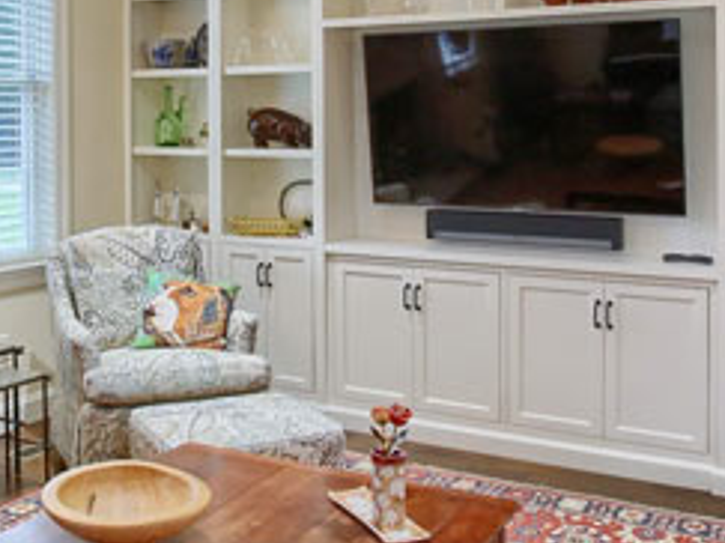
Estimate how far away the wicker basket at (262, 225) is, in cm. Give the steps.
Opposite edges: (227, 226), (306, 227)
Actual size ≈ 37.9 cm
Apparent size = sqrt((306 - 227)^2 + (227 - 226)^2) = 79 px
Focal length ≈ 1050 px
Distance = focal length * actual size / apparent size = 1050 * 37.9 / 79 = 503.7 cm
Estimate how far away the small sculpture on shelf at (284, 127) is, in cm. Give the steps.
Opposite edges: (247, 127), (312, 128)
Actual size ≈ 31.7 cm
Apparent size = sqrt((312 - 247)^2 + (128 - 127)^2) = 65 px
Distance = focal length * actual size / apparent size = 1050 * 31.7 / 65 = 512.1 cm
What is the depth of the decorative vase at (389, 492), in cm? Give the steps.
Opposite edges: (387, 454), (387, 534)
Actual size ≈ 18.3 cm
Apparent size = 534 - 454 = 80 px
Distance = focal length * actual size / apparent size = 1050 * 18.3 / 80 = 240.2 cm
